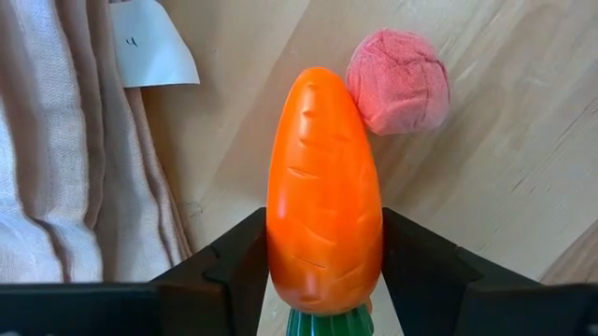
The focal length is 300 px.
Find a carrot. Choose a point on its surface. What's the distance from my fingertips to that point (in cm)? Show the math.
Where the fingertips would meet: at (329, 223), depth ≈ 11.0 cm
Carrot: at (325, 190), depth ≈ 8.3 cm
Forward = object depth − fingertip depth = 8.3 − 11.0 = -2.7 cm
Right of the fingertips ≈ -0.3 cm
Down from the fingertips ≈ -1.4 cm
Straight-line distance = √(forward² + right² + down²) = √((-2.7)² + (-0.3)² + (-1.4)²) = 3.1 cm
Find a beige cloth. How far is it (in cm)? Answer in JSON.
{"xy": [64, 148], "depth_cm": 9.5}
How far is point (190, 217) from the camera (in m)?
0.119
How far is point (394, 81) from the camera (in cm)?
7.9
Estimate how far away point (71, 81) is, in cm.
8.7
